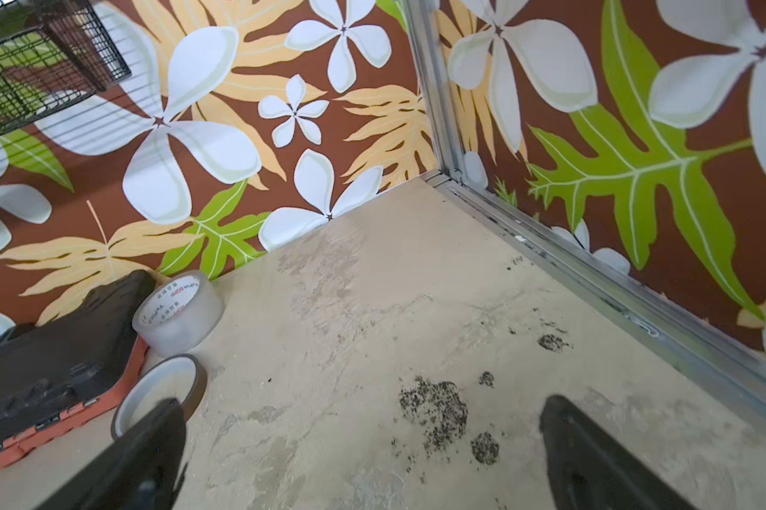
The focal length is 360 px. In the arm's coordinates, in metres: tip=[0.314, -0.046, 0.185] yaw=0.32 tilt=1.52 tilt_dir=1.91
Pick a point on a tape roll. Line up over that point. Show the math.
Tape roll: at (178, 313)
Spot straight below the gripper: below the image
Offset right in the image ≈ -0.269 m
Offset up in the image ≈ 0.254 m
Image right, in the arm's axes = (cos(yaw), sin(yaw)) = (cos(0.32), sin(0.32)) = (0.949, 0.315)
Image up, in the arm's axes = (-sin(yaw), cos(yaw)) = (-0.315, 0.949)
Move = offset right × image right + offset up × image up = -0.269 × (0.949, 0.315) + 0.254 × (-0.315, 0.949) = (-0.335, 0.156) m
Goal = tip + move = (0.314, -0.046) + (-0.335, 0.156) = (-0.021, 0.110) m
Length of the move = √((-0.335)² + 0.156²) = 0.370 m
Already lined up (within 0.02 m)? 0.370 ≥ 0.02, so no
